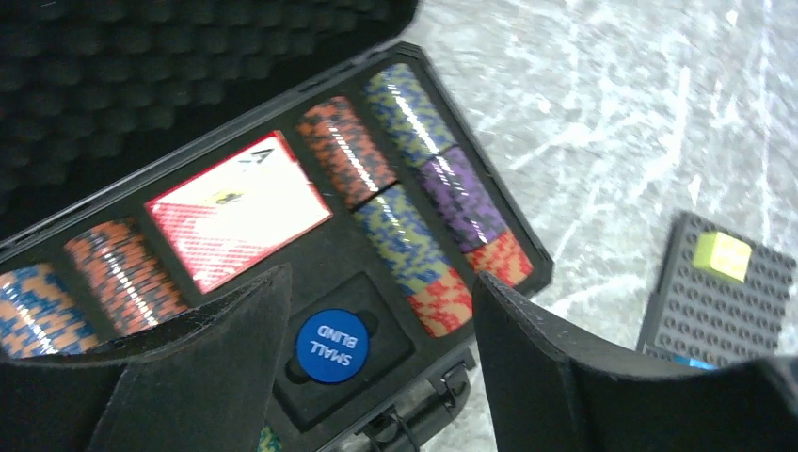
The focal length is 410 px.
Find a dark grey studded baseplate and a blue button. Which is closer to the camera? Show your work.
Dark grey studded baseplate: pixel (713, 317), depth ~ 36.6 cm
Blue button: pixel (333, 334), depth ~ 27.7 cm
Depths: 27.7 < 36.6
Closer to the camera: blue button
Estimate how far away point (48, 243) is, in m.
0.236
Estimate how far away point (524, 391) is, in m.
0.088
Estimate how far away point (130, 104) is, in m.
0.217
